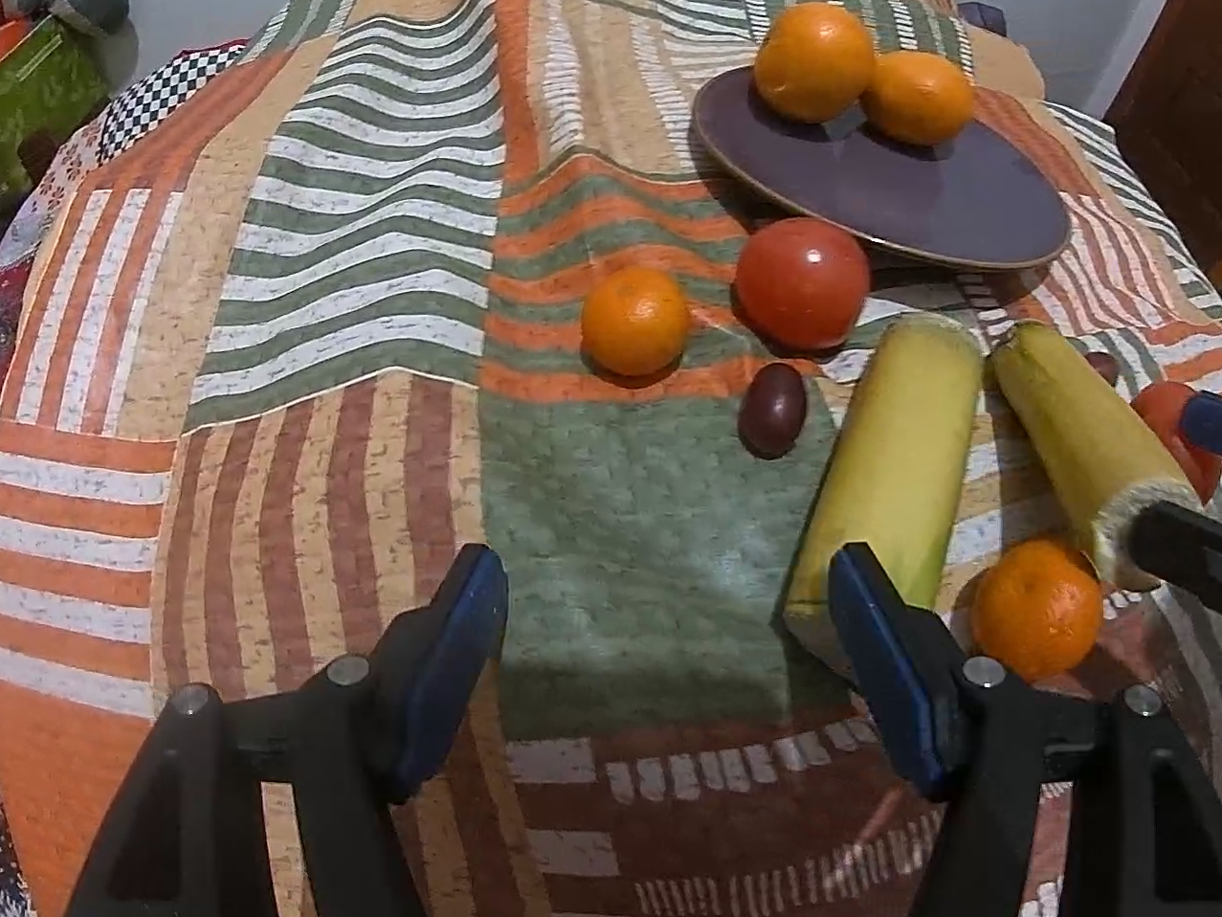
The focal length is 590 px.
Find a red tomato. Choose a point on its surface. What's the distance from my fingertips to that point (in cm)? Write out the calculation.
Where the fingertips would meet: pixel (667, 556), depth ≈ 13.1 cm
Red tomato: pixel (802, 275), depth ≈ 18.0 cm
Ahead = object depth - fingertip depth = 18.0 - 13.1 = 4.9 cm
Right of the fingertips ≈ 4.2 cm
Down from the fingertips ≈ -7.5 cm
Straight-line distance = √(ahead² + right² + down²) = √(4.9² + 4.2² + (-7.5)²) = 9.9 cm
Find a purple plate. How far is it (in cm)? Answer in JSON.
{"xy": [972, 201], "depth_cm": 25.3}
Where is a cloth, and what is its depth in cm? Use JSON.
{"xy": [297, 366], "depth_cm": 16.5}
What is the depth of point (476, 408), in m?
0.158
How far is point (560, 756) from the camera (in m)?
0.104
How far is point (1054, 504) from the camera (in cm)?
16.4
